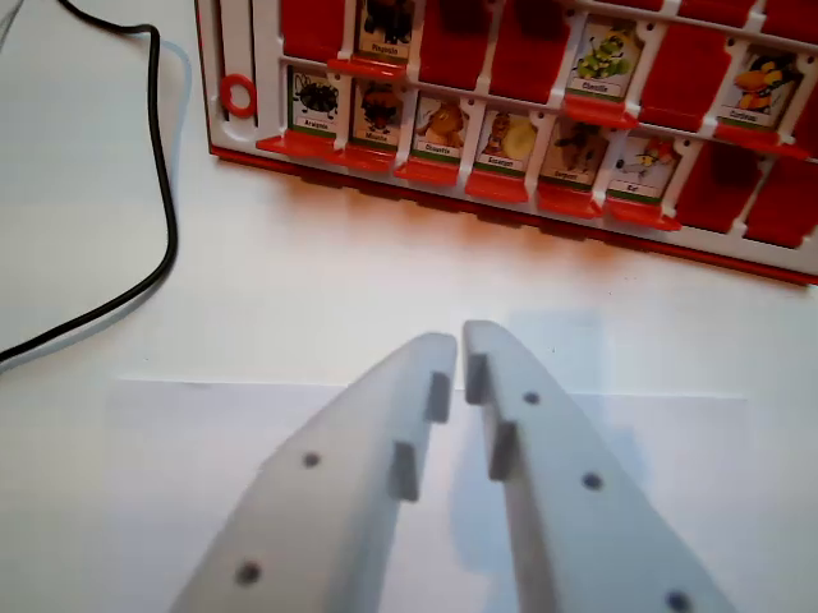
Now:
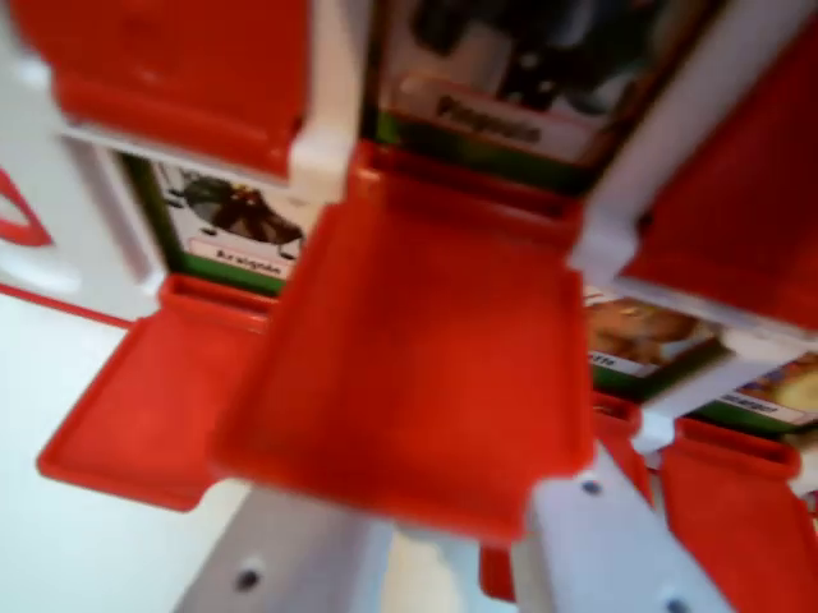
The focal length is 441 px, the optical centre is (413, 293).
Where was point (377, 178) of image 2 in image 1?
[358, 61]
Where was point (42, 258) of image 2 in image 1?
[244, 125]
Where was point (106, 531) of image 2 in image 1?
[232, 270]
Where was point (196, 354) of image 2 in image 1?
[298, 145]
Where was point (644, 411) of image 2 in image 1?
[459, 165]
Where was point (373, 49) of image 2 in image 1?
[357, 33]
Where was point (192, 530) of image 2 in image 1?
[275, 267]
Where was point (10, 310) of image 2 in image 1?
[206, 175]
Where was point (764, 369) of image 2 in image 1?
[479, 122]
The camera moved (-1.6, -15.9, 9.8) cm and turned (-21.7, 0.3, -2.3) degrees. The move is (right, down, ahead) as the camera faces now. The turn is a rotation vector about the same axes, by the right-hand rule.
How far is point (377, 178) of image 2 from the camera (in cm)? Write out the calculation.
In image 1: (358, 61)
Lens distortion: small
Without the rotation = (358, 61) rotated by (21.7, -0.3, 2.3) degrees = (352, -226)
Disparity in y = -226 - 178 = -404 px
Pixels from centre = -226 - 293 = -519 px
Depth = (focal length · move down - pixels from centre · move ahead) / disparity = (441 · (-15.9) - (-519) · 9.8) / (-404) = (-7011.9 - (-5086.2)) / (-404) = -1925.7 / (-404) = 4.8 cm
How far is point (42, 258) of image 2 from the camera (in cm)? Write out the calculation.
In image 1: (244, 125)
Lens distortion: small
Without the rotation = (244, 125) rotated by (21.7, -0.3, 2.3) degrees = (207, -122)
Disparity in y = -122 - 258 = -380 px
Pixels from centre = -122 - 293 = -415 px
Depth = (focal length · move down - pixels from centre · move ahead) / disparity = (441 · (-15.9) - (-415) · 9.8) / (-380) = (-7011.9 - (-4067)) / (-380) = -2944.9 / (-380) = 7.7 cm
